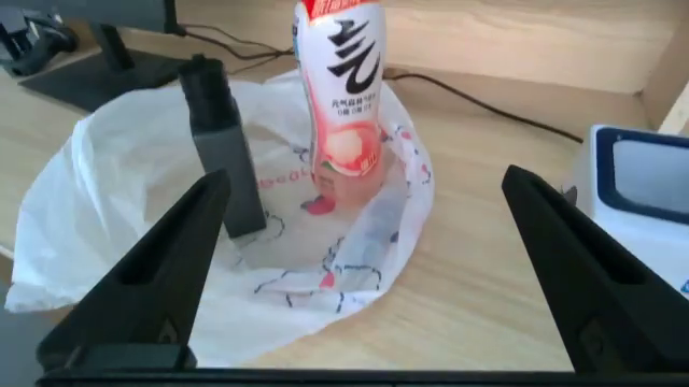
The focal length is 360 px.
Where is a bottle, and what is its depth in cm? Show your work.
Location: (221, 144)
Endpoints: (198, 150), (244, 138)
Apparent size = sqrt((244 - 198)^2 + (150 - 138)^2) = 48 px
Physical size ≈ 3.2 cm
Distance from the camera = focal length * physical size / apparent size = 360 * 3.2 / 48 = 24.0 cm
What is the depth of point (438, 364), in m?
0.217
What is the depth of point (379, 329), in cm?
23.4
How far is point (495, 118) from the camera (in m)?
0.434
